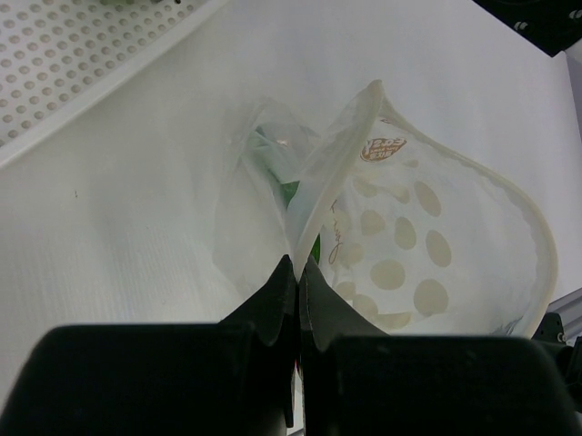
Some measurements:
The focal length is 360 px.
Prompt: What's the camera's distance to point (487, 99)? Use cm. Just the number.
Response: 50.4

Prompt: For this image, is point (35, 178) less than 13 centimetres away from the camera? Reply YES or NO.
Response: NO

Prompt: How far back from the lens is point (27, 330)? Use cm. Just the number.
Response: 27.5

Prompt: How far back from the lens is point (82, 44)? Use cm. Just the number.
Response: 29.7

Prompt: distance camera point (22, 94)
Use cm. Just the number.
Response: 27.9

